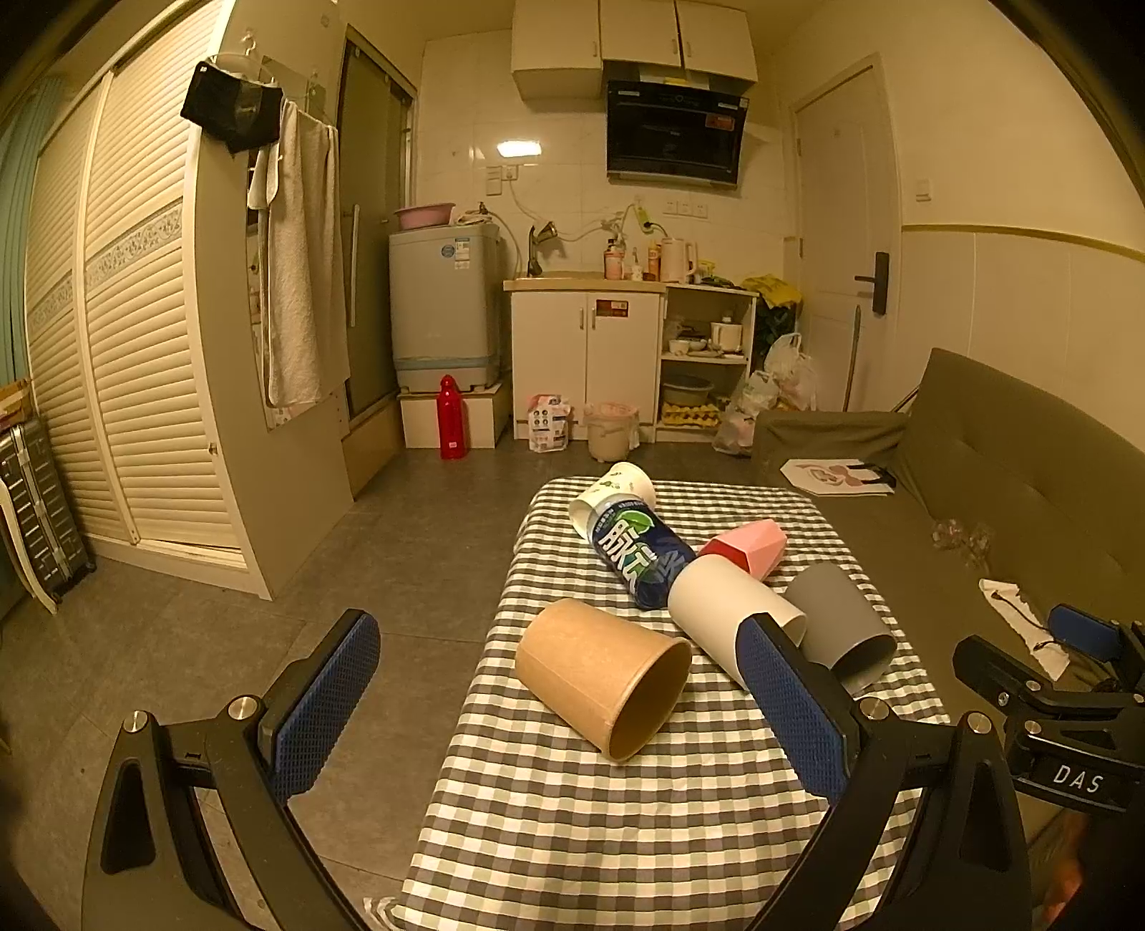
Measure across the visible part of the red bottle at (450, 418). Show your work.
Physical size ~ 38.4 cm
Endpoints: (447, 374), (453, 458)
Apparent size = sqrt((453 - 447)**2 + (458 - 374)**2) = 84 px
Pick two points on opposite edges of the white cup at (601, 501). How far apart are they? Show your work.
Physical size ~ 9.8 cm
Endpoints: (569, 517), (649, 478)
Apparent size = sqrt((649 - 569)**2 + (517 - 478)**2) = 89 px
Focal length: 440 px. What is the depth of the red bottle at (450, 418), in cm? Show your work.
Depth = focal length * physical size / apparent size = 440 * 38.4 / 84 = 201.1 cm
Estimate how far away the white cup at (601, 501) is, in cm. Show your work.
Depth = focal length * physical size / apparent size = 440 * 9.8 / 89 = 48.4 cm
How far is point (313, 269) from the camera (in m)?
1.09
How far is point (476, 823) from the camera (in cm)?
20.0
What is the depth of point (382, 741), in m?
0.73
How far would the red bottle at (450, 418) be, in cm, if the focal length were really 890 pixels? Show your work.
Depth = focal length * physical size / apparent size = 890 * 38.4 / 84 = 406.9 cm
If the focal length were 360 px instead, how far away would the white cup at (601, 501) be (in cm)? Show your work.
Depth = focal length * physical size / apparent size = 360 * 9.8 / 89 = 39.6 cm
